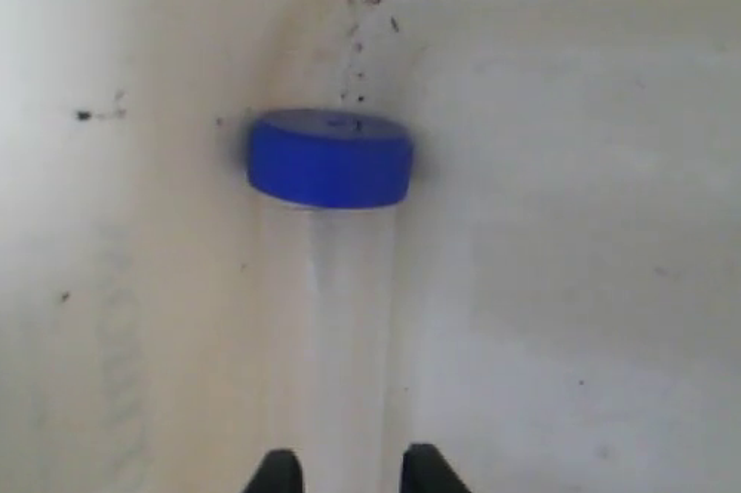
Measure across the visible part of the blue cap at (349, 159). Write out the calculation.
Actual span ≈ 3.4 cm
Endpoints: (244, 153), (411, 164)
Apparent span = √((411 - 244)² + (164 - 153)²) = 167 px
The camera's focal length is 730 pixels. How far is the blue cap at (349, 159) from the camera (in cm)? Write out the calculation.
Distance = focal length · actual span / apparent span = 730 · 3.4 / 167 = 14.9 cm
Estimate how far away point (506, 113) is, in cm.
14.7
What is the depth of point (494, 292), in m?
0.159
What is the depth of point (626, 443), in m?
0.157
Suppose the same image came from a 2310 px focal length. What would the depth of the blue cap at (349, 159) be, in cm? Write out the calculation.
Distance = focal length · actual span / apparent span = 2310 · 3.4 / 167 = 47.0 cm
